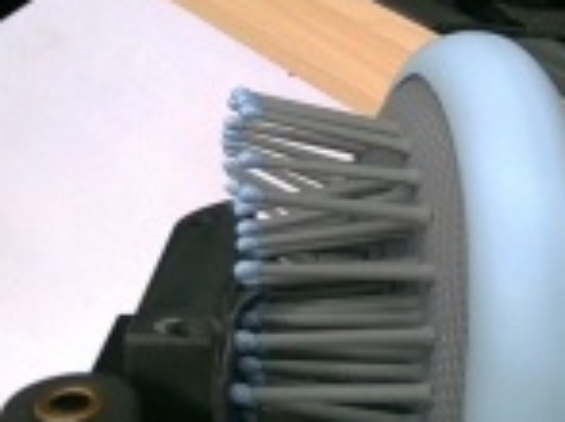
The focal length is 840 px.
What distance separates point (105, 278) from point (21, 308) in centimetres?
4.5

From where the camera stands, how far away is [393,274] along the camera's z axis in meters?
0.086

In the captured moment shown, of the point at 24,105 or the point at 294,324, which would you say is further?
the point at 24,105

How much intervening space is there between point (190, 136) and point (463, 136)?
1.344ft

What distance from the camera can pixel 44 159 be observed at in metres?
0.494

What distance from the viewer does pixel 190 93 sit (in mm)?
509

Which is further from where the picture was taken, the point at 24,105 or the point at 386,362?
the point at 24,105

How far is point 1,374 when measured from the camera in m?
0.410

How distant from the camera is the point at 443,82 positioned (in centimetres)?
9.2

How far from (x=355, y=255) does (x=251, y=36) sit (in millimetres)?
486

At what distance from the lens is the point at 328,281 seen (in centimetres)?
8.8

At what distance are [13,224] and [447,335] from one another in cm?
41.8

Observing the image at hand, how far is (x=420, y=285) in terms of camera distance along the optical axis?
0.285 feet

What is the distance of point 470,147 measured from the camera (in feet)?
0.274

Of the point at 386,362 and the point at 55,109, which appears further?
the point at 55,109

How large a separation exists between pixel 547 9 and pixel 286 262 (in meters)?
1.515

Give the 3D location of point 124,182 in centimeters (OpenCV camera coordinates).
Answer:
(-8.8, -1.6, 47.4)

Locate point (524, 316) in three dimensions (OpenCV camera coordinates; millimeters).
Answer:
(22, 9, 74)

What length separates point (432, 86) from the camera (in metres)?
0.094

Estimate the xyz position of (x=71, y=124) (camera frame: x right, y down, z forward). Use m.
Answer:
(-0.127, -0.052, 0.507)
